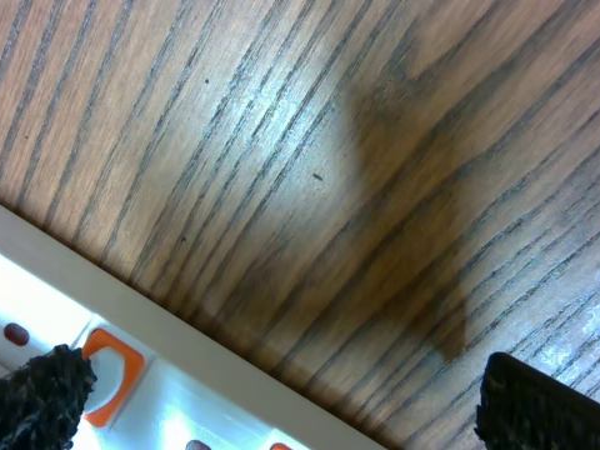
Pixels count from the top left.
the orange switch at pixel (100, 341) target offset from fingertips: Left: 4.7 centimeters, then up: 0.1 centimeters, then forward: 0.9 centimeters
